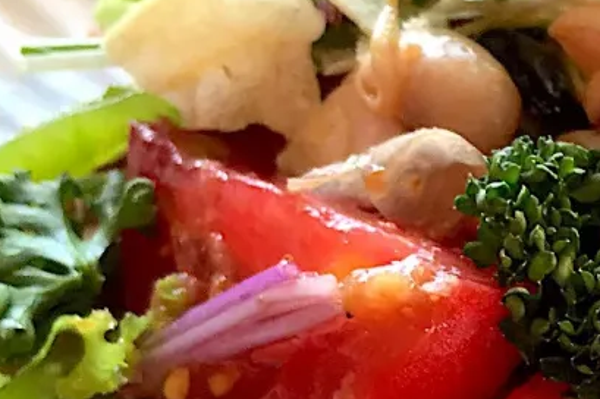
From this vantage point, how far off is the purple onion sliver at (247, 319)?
192 mm.
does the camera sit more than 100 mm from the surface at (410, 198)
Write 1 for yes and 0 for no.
1
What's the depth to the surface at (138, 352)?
198 mm.
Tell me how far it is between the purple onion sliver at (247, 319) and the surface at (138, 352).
11 mm.
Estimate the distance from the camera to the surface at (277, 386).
191 mm.
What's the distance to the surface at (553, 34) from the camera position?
201 mm.
